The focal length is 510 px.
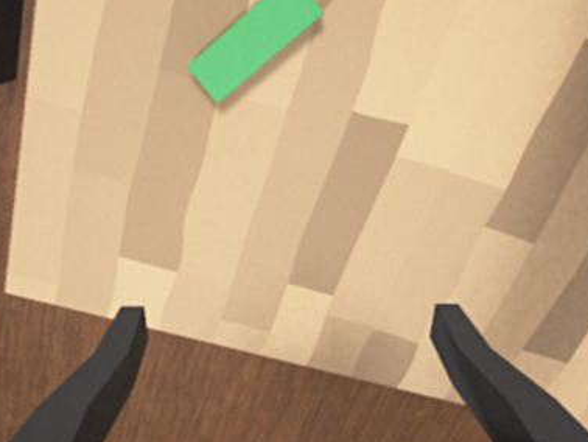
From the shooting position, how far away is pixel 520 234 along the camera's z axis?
19.16 inches

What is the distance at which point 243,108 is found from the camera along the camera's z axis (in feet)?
1.402

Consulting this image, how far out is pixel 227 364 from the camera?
1.529 metres

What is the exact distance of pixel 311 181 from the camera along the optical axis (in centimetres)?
45.6

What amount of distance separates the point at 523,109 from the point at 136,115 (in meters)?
0.327

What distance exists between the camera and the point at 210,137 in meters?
0.436

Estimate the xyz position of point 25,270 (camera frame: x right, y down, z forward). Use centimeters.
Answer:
(-25.7, 4.7, 47.7)

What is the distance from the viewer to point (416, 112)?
17.18 inches

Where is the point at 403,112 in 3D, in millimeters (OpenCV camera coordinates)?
(92, -91, 436)

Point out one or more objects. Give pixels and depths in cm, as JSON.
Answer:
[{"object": "block", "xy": [255, 38], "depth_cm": 38.4}]

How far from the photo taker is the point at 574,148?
0.456 meters

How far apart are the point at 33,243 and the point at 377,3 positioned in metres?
0.367

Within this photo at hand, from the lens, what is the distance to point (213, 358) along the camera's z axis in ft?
4.978
